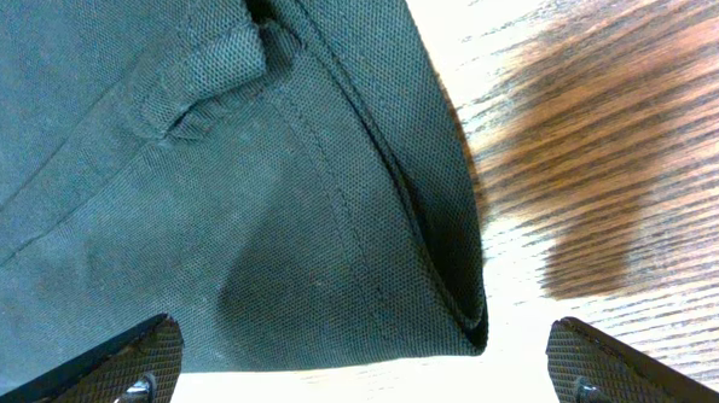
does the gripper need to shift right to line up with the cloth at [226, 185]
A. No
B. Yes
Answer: A. No
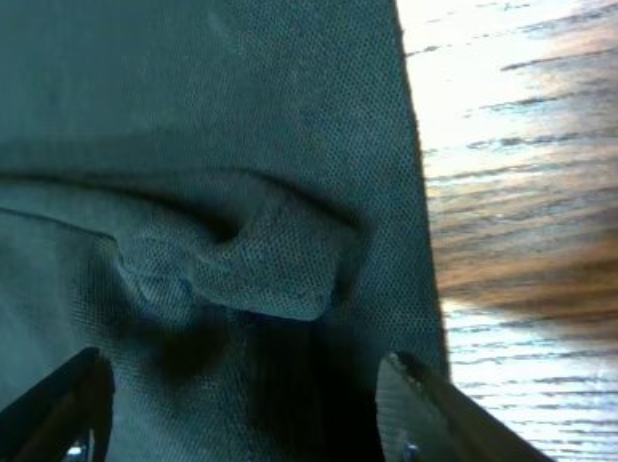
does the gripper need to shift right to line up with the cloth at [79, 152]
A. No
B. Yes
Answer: A. No
